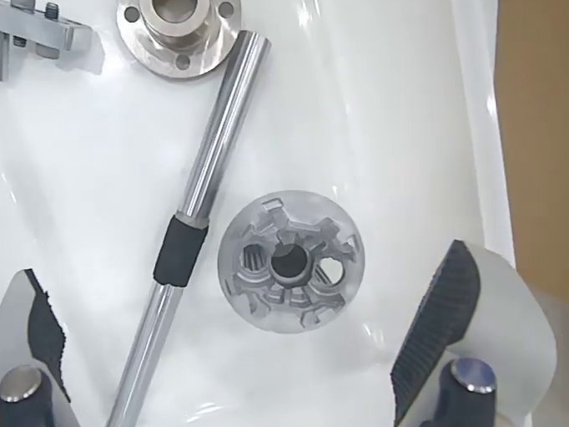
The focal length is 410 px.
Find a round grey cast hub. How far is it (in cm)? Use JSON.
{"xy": [177, 3], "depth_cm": 18.2}
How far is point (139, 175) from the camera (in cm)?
20.6
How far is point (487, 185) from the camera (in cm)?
20.7
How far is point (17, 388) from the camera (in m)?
0.08
